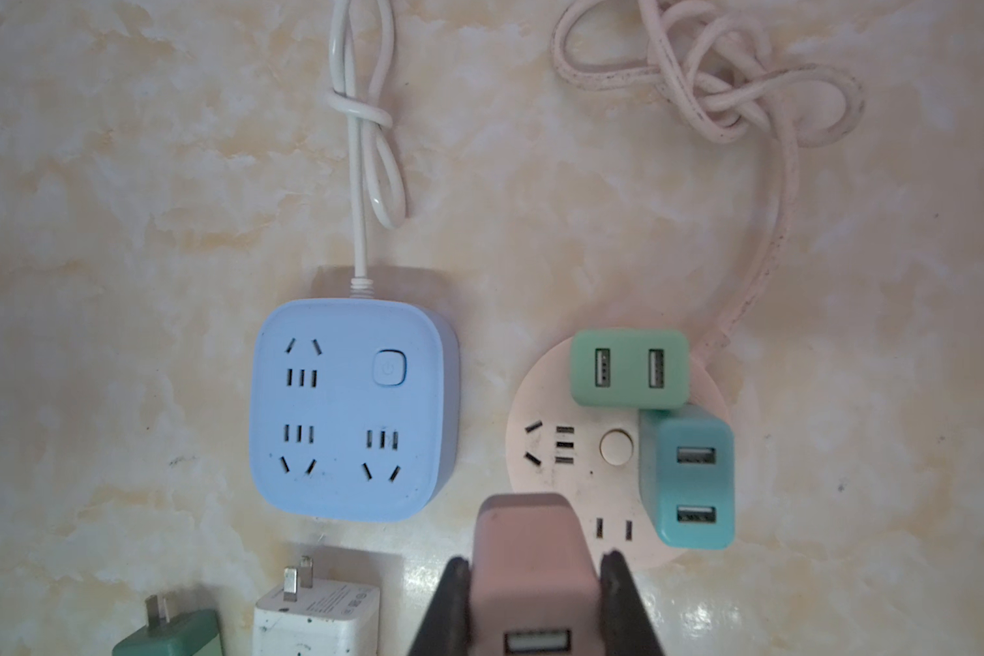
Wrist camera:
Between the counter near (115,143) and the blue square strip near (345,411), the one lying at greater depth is the counter.
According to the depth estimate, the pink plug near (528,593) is 8 cm from the camera.
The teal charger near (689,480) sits 15 cm from the camera.
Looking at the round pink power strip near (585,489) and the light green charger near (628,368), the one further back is the round pink power strip.
